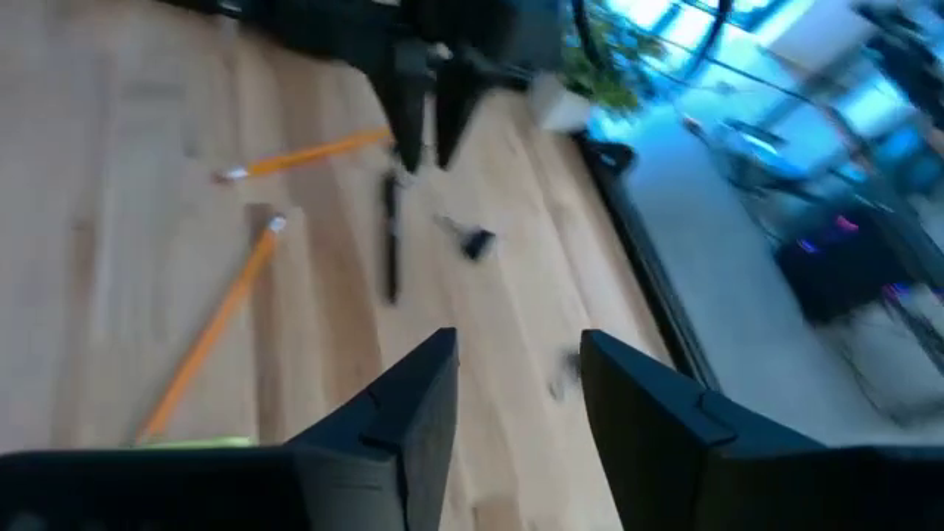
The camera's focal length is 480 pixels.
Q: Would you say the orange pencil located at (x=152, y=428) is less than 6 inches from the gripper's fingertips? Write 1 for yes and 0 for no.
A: 0
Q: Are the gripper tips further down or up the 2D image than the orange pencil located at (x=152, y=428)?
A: up
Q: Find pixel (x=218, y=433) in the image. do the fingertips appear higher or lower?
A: higher
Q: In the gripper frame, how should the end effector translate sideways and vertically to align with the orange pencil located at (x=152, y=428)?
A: left 7.8 inches; down 5.0 inches
